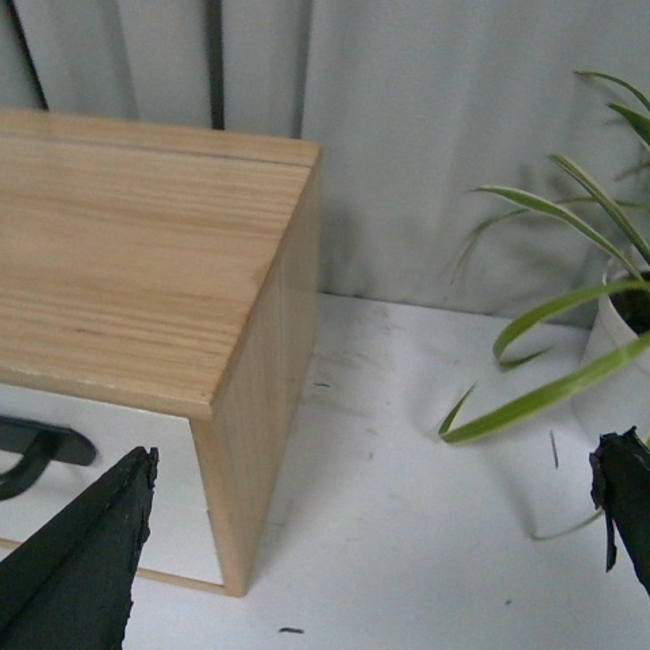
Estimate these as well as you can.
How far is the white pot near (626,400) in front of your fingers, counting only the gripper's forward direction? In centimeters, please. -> 23.8 cm
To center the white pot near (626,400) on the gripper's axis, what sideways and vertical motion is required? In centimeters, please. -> right by 22.3 cm and down by 16.9 cm
